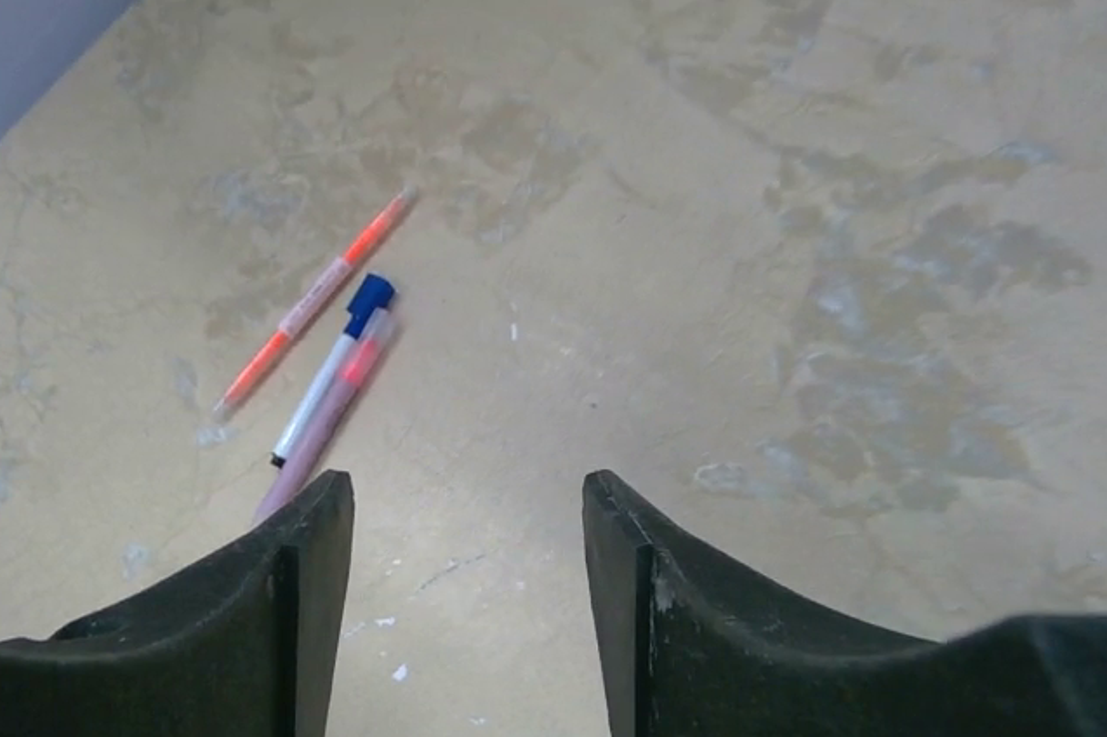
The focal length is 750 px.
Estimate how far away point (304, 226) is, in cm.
41.3
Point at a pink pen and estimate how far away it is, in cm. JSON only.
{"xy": [365, 353], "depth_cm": 36.1}
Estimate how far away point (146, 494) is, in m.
0.38
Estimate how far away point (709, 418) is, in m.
0.31
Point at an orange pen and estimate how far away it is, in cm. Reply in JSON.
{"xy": [329, 282], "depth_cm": 38.3}
